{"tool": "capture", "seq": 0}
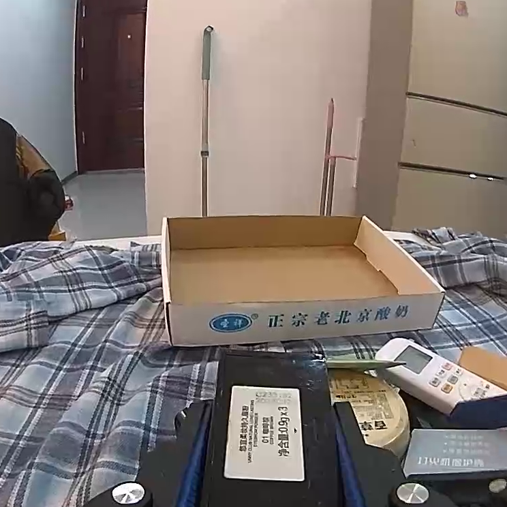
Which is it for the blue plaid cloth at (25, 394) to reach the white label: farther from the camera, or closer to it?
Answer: closer
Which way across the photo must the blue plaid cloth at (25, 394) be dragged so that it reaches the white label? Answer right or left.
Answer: right
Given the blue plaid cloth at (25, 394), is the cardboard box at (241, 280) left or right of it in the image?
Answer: right
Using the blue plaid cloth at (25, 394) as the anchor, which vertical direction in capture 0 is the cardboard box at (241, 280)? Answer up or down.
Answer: up
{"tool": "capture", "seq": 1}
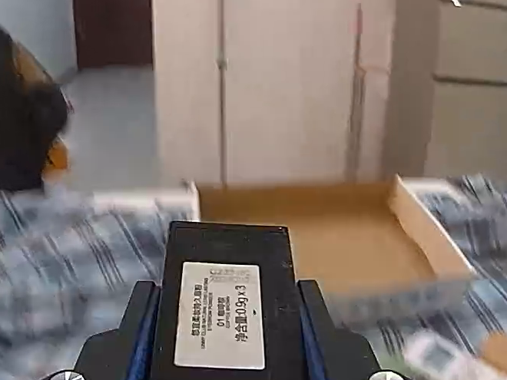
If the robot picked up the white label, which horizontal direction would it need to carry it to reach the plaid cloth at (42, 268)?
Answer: left
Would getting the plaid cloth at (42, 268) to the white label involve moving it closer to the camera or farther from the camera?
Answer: closer
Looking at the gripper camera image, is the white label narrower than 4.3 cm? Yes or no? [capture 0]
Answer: Yes.
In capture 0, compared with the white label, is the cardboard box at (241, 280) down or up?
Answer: up
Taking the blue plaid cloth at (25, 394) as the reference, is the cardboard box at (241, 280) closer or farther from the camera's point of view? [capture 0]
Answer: farther
